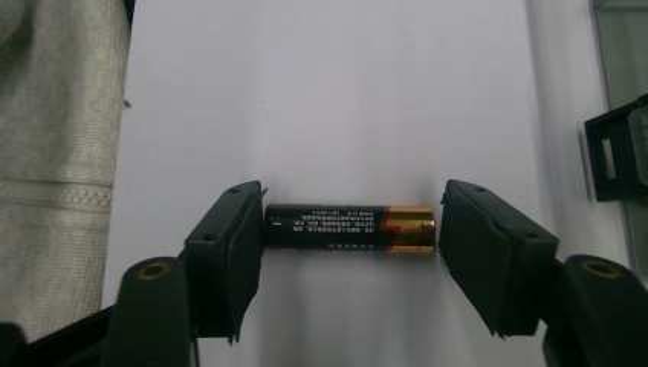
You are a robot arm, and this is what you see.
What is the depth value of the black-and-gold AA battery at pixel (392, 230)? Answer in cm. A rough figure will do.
~9cm

